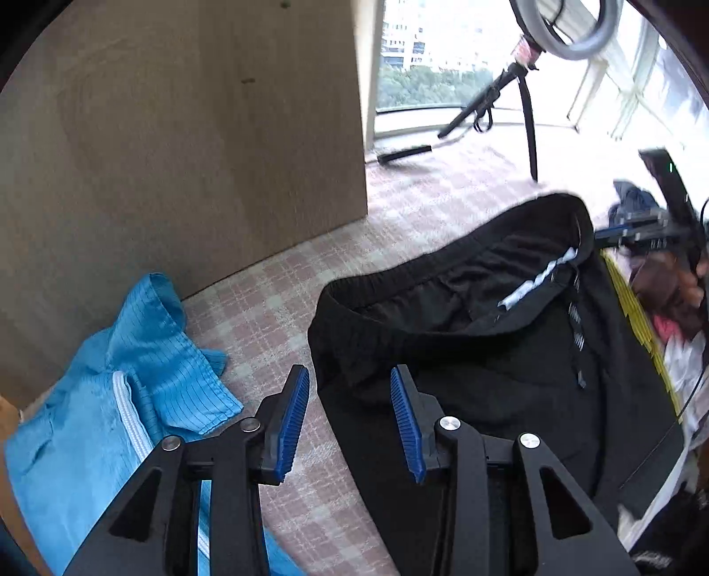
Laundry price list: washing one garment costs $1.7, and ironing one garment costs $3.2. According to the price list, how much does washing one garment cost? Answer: $1.7 per garment
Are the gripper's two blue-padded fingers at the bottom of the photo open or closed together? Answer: The two fingers are open, with a gap between them.
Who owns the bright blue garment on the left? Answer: I can't tell from the photo who owns it.
Is the distance from the camera to pixel (256, 75) greater than the distance to pixel (512, 165)? (Y/N) Answer: N
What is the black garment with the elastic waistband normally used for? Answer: It is normally worn on the lower body as clothing.
Tell me how far into the scene the wooden cabinet panel at (177, 155) sits, measured from the camera. I need it in mm. Answer: around 139 millimetres
